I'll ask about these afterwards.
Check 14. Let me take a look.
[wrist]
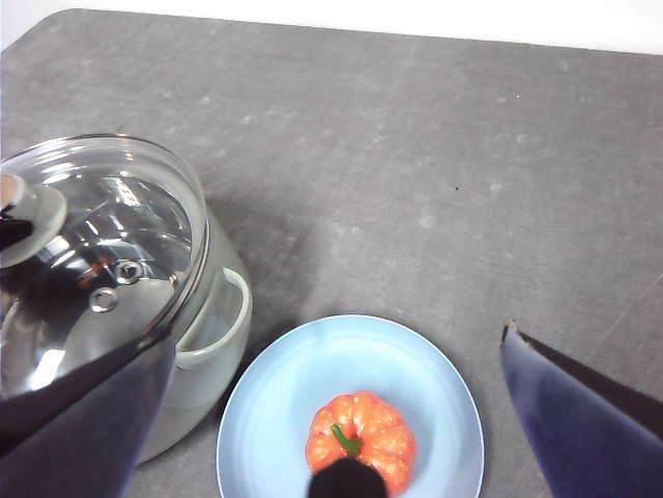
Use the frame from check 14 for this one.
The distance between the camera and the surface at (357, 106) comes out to sixty centimetres.
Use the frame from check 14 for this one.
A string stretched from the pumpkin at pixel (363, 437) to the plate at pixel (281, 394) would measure ten centimetres.
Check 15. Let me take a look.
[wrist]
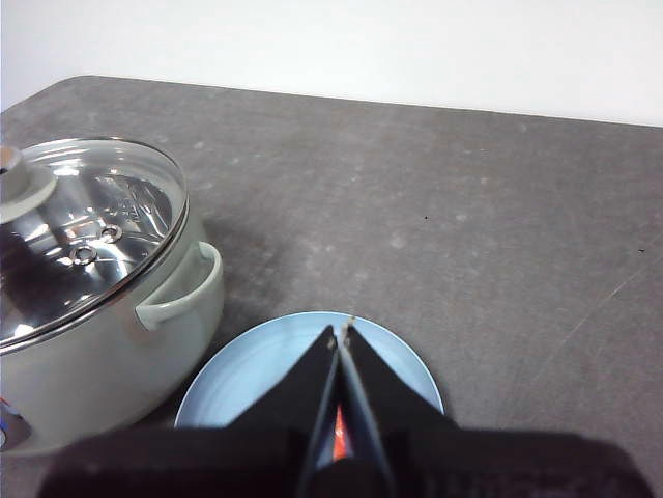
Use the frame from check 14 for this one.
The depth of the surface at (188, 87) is sixty-six centimetres.
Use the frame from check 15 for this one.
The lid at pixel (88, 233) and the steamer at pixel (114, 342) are nineteen centimetres apart.
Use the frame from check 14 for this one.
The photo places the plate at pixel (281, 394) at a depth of thirty-nine centimetres.
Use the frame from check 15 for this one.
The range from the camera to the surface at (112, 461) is five centimetres.
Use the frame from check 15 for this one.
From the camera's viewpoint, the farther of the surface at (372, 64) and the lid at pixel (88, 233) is the surface at (372, 64).
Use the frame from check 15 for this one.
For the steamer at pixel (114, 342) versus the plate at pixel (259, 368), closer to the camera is the steamer.
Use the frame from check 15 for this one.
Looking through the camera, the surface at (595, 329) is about forty-two centimetres away.
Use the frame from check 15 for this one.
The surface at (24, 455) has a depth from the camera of thirty-four centimetres.
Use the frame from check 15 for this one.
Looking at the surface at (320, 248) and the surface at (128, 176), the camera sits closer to the surface at (128, 176).
